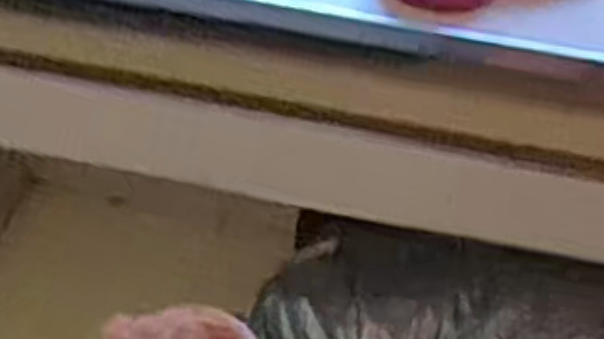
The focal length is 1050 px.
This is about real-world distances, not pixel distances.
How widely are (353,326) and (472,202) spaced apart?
0.172 meters

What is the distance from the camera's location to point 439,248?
1013mm

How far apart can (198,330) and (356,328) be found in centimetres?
72.4

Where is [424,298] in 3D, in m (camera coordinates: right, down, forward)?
(0.118, 0.126, 1.011)

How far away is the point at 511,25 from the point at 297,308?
1.712 feet

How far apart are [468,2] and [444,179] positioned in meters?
0.393

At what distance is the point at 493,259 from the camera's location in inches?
39.78

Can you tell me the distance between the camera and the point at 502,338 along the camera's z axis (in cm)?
101.1

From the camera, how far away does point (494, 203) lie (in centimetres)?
100.2

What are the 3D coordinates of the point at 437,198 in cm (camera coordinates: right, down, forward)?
(13.2, 2.8, 101.6)

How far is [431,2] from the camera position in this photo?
63.5 centimetres

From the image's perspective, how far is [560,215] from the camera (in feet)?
3.344

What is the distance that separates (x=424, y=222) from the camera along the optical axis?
1.020 meters

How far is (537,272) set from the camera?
3.326ft

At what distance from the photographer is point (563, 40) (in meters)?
0.644

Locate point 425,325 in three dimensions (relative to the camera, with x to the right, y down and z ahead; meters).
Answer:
(0.120, 0.151, 1.010)
